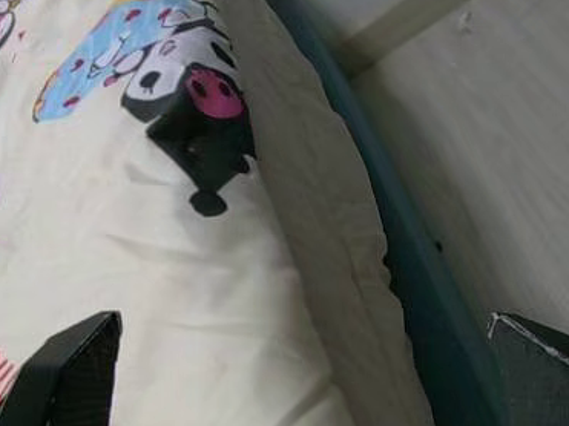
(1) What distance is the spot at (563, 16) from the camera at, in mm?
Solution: Approx. 948 millimeters
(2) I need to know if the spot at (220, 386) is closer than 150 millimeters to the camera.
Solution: No
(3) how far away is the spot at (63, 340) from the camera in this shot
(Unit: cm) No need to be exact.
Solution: Approx. 10 centimeters
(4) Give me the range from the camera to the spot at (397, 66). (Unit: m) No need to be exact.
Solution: Approx. 1.11 meters
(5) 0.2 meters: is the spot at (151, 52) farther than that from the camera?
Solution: Yes
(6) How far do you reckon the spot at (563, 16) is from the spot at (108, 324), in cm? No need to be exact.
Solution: Approx. 100 centimeters
